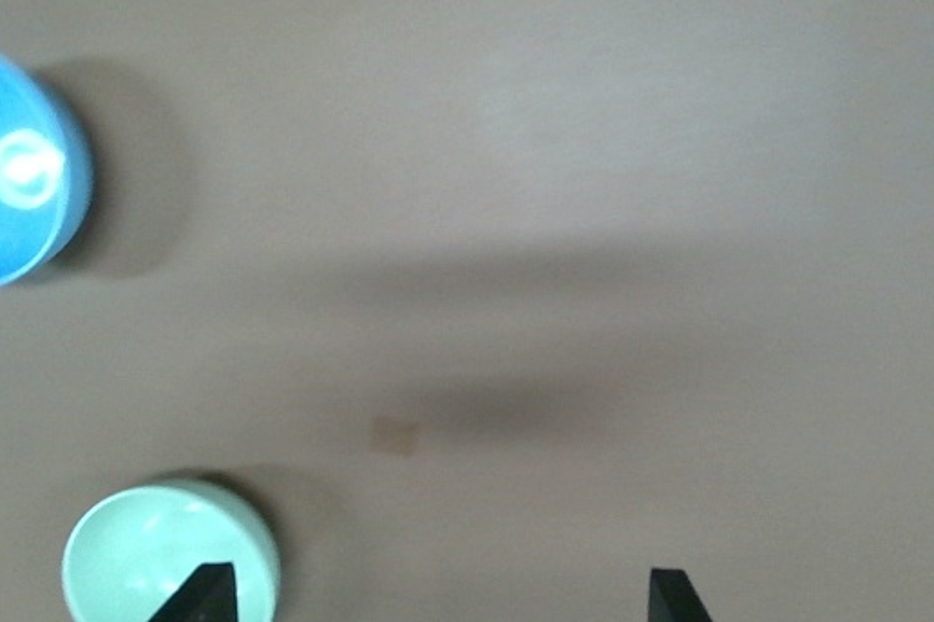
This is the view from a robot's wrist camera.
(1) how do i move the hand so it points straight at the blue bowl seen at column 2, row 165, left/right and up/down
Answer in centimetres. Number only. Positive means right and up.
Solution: (-28.7, 12.7)
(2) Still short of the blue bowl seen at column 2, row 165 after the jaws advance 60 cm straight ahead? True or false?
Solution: False
